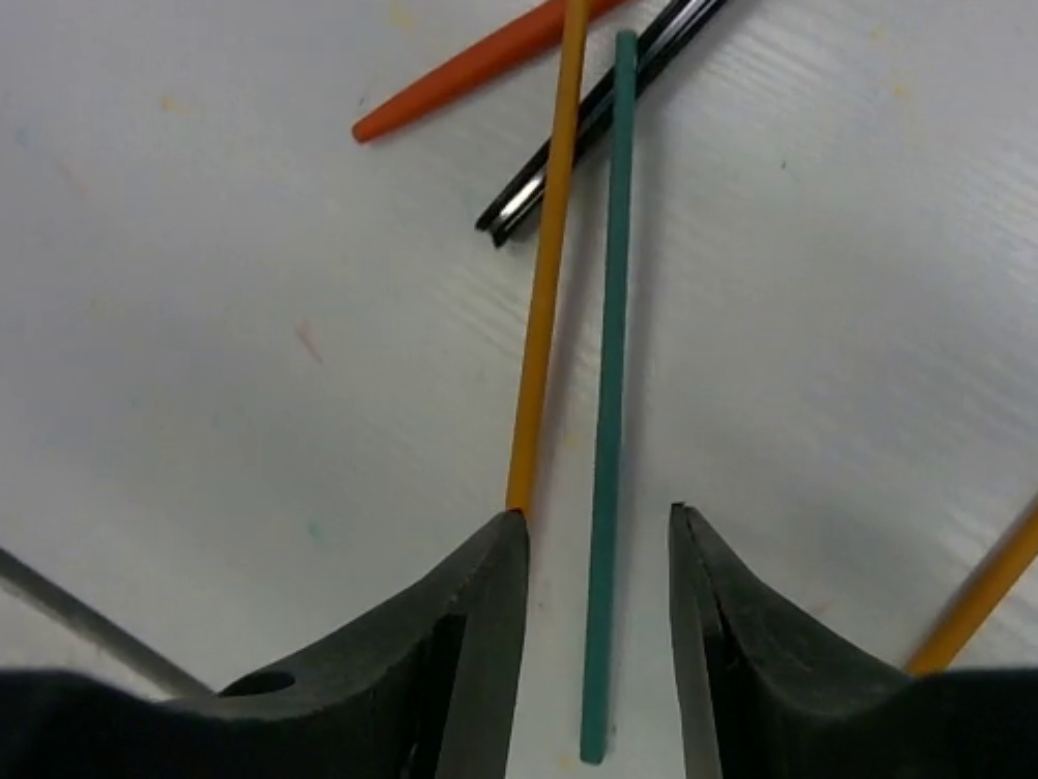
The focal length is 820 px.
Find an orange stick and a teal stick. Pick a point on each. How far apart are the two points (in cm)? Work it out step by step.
Orange stick: pixel (531, 34), depth ≈ 18.2 cm
Teal stick: pixel (595, 684), depth ≈ 22.5 cm
Gap in the image plane ≈ 16.0 cm
Depth gap = 22.5 - 18.2 = 4.3 cm
Distance = √(gap in the image plane² + depth gap²) = √(16.0² + 4.3²) = 16.6 cm
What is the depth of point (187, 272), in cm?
22.4
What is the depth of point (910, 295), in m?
0.183
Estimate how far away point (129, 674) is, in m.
0.271
